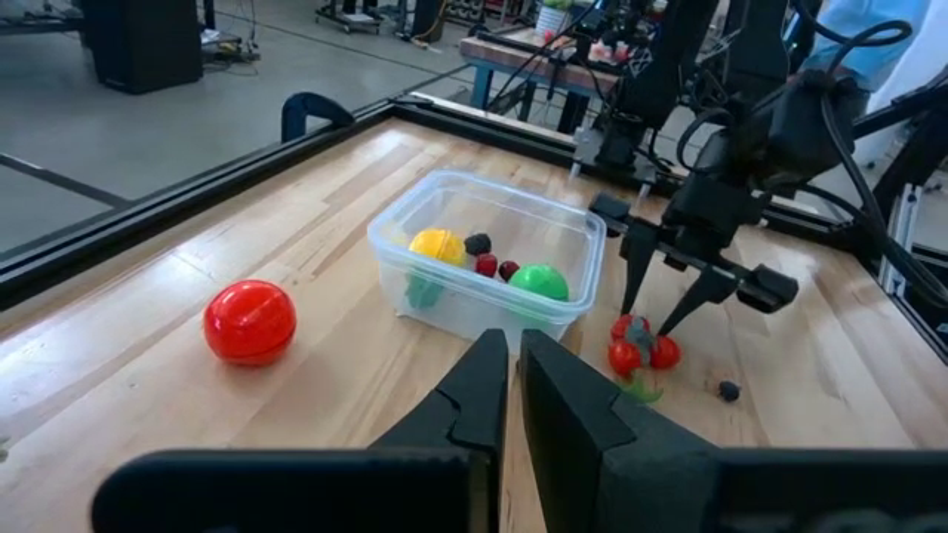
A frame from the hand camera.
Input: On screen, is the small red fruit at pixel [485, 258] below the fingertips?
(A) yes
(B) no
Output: B
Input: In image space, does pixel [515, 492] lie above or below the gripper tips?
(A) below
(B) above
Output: A
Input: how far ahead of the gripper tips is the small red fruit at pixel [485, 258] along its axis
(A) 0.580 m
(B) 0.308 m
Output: B
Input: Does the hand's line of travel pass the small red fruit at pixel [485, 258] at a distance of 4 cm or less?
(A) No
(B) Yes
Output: A
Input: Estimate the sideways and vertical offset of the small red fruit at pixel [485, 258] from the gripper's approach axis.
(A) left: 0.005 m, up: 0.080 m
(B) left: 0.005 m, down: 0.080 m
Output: B
